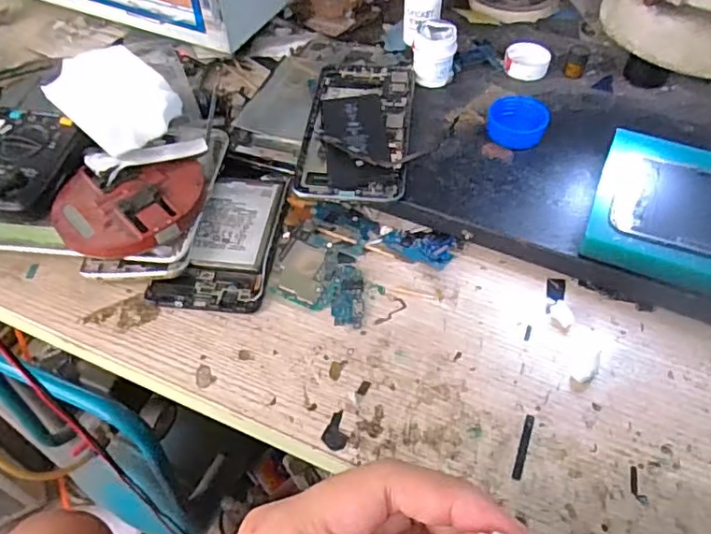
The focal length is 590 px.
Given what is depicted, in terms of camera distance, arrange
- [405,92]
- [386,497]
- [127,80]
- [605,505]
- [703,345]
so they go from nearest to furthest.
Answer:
[386,497] < [605,505] < [703,345] < [127,80] < [405,92]

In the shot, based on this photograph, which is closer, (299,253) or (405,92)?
(299,253)

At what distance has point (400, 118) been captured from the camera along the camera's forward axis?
0.427 meters

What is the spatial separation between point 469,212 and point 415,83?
13.7 cm

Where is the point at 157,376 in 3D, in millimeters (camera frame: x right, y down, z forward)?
(-113, 62, 333)

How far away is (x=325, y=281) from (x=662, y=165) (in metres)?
0.226

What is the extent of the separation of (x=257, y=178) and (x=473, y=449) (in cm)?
23.6

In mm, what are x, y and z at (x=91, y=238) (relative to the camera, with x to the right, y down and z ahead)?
(-162, -17, 358)

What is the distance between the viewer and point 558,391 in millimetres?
322

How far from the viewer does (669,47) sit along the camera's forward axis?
266 millimetres

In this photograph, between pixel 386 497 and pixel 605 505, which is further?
pixel 605 505

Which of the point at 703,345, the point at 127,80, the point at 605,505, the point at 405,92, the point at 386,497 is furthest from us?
the point at 405,92

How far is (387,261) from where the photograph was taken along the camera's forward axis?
1.248 ft

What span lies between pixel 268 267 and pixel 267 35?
278 mm

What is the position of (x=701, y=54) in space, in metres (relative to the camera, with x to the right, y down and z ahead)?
(0.152, -0.093, 0.258)

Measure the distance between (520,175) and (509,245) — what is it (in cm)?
5.8

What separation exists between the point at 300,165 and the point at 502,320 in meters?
0.169

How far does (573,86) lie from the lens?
18.07 inches

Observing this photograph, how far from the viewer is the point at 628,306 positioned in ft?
1.171

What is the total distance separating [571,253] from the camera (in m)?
0.355

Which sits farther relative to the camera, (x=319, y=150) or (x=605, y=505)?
(x=319, y=150)

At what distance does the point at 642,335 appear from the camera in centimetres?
34.4

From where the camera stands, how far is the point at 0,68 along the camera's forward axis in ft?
1.697
